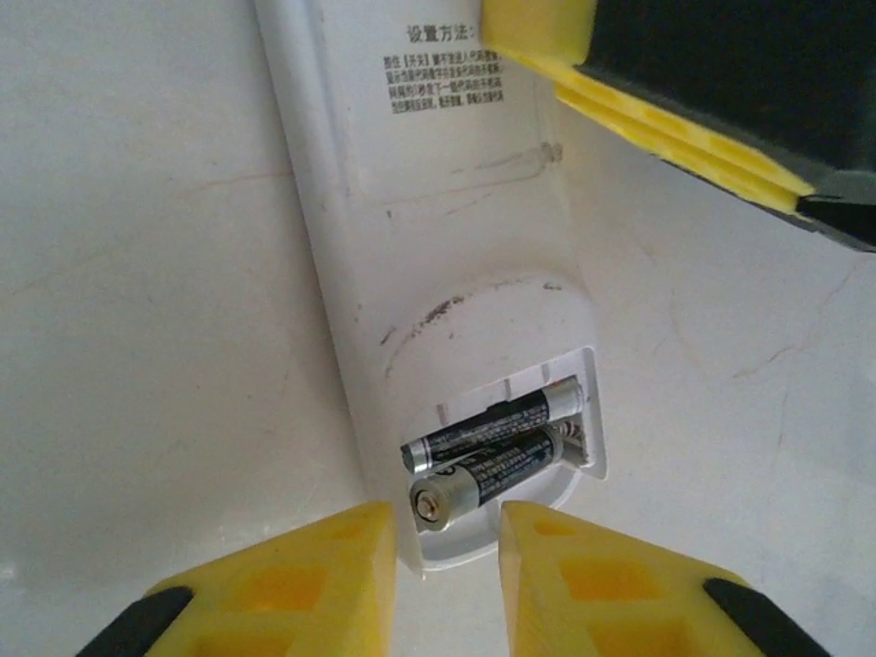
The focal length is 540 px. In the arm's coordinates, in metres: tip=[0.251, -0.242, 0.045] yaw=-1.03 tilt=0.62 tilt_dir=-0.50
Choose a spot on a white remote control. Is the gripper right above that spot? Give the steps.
White remote control: at (438, 247)
Spot straight below the gripper: (430, 513)
Offset right in the image ≈ 0.006 m
Offset up in the image ≈ 0.049 m
Image right, in the arm's axes = (cos(yaw), sin(yaw)) = (cos(-1.03), sin(-1.03)) = (0.515, -0.857)
Image up, in the arm's axes = (-sin(yaw), cos(yaw)) = (0.857, 0.515)
Move = offset right × image right + offset up × image up = 0.006 × (0.515, -0.857) + 0.049 × (0.857, 0.515) = (0.045, 0.020) m
New position = tip + move = (0.251, -0.242) + (0.045, 0.020) = (0.296, -0.222) m
Distance to move = √(0.045² + 0.020²) = 0.049 m
Lined up (within 0.02 m)? 0.049 ≥ 0.02, so no
